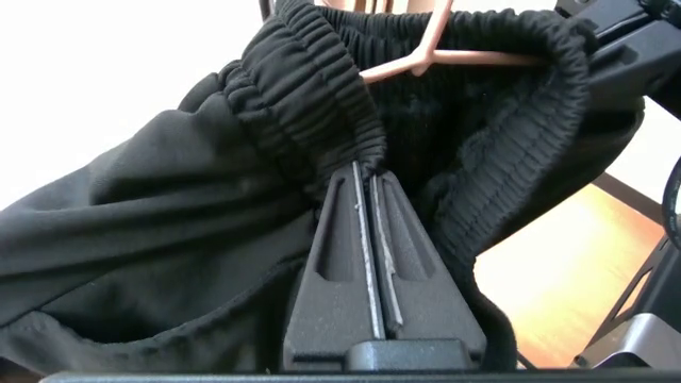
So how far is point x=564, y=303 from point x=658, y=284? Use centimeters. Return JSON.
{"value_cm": 101.6}
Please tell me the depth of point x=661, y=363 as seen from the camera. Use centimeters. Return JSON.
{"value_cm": 33.0}
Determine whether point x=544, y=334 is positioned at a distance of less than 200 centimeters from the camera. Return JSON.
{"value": true}
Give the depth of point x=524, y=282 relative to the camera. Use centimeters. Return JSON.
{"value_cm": 125.2}
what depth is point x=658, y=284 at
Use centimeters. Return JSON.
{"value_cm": 36.8}
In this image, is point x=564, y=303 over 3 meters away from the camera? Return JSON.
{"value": false}
